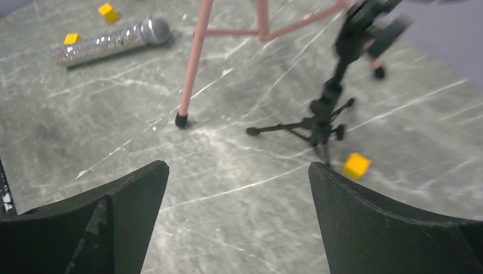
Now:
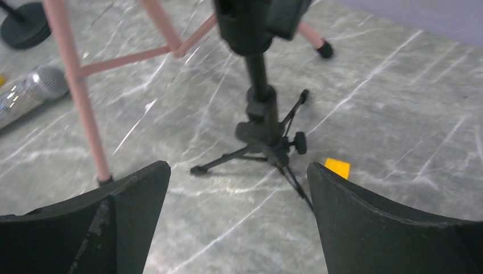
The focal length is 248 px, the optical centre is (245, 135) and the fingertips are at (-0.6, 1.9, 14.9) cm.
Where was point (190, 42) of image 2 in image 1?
[276, 33]
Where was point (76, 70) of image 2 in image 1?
[203, 31]
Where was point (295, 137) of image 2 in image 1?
[338, 128]
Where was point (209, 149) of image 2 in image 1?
[265, 119]
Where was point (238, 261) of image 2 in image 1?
[263, 204]
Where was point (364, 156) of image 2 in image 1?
[382, 161]
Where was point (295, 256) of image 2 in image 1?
[306, 214]
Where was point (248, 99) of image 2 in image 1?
[325, 87]
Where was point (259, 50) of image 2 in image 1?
[352, 59]
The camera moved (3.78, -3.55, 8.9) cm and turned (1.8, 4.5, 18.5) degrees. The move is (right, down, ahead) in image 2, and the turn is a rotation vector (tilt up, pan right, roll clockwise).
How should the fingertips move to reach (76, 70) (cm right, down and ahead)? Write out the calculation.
Same point in image 1: (203, 31)
Lens distortion: small
Without the rotation = (203, 31) rotated by (-1.8, -4.5, -18.5) degrees = (153, 60)
Parallax in x = 153 - 76 = 77 px
Pixels from centre = 153 - 245 = -92 px
Depth = (focal length · move right - pixels from centre · move ahead) / parallax = (248 · 3.78 - (-92) · 8.9) / 77 = (937.44 - (-818.8)) / 77 = 1756.24 / 77 = 22.8 cm
Right of the camera ≈ -15.8 cm
Down from the camera ≈ -6.1 cm
From the fingertips = (right, down, depth) - fingertips = (-15.8, -6.1, 22.8) - (-0.6, 1.9, 14.9) = (-15.2, -8.0, 7.9) cm
Between the fingers? no
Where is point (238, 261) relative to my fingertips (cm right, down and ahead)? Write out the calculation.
Same point in image 1: (263, 204)
Lens distortion: small
Without the rotation = (263, 204) rotated by (-1.8, -4.5, -18.5) degrees = (266, 206)
Parallax in y = 206 - 261 = -55 px
Pixels from centre = 206 - 135 = 71 px
Depth = (focal length · move down - pixels from centre · move ahead) / parallax = (248 · (-3.55) - 71 · 8.9) / (-55) = (-880.4 - 631.9) / (-55) = -1512.3 / (-55) = 27.5 cm
Right of the camera = (x - centre x) · depth / focal length = (238 - 245) · 27.5 / 248 = -0.8 cm
Down from the camera = (y - centre y) · depth / focal length = (261 - 135) · 27.5 / 248 = 14.0 cm
From the fingertips = (right, down, depth) - fingertips = (-0.8, 14.0, 27.5) - (-0.6, 1.9, 14.9) = (-0.2, 12.1, 12.6) cm
Between the fingers? no
